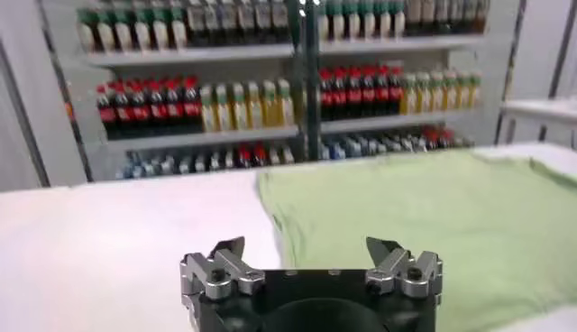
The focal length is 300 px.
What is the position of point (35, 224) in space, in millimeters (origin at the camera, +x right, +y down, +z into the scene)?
(-381, 80, 443)

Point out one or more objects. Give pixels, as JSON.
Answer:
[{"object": "shirt", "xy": [432, 216]}]

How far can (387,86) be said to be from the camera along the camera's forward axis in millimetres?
1225

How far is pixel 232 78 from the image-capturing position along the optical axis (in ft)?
4.23

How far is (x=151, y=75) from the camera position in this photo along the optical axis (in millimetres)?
1212

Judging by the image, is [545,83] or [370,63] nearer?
[370,63]

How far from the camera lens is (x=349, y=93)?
3.969 ft

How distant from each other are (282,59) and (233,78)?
228mm

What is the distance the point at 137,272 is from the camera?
0.34m

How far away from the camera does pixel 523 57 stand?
2166 millimetres

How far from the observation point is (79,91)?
1.23 meters

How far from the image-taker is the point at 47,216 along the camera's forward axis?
461 mm

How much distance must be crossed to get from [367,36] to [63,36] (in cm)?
119.5

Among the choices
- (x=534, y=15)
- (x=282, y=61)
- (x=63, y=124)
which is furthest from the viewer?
(x=534, y=15)

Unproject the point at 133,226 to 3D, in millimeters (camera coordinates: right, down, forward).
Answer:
(-220, 80, 421)

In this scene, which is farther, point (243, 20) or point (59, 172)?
point (59, 172)

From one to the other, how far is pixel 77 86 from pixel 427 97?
4.825 feet

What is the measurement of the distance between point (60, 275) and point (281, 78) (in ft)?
3.68
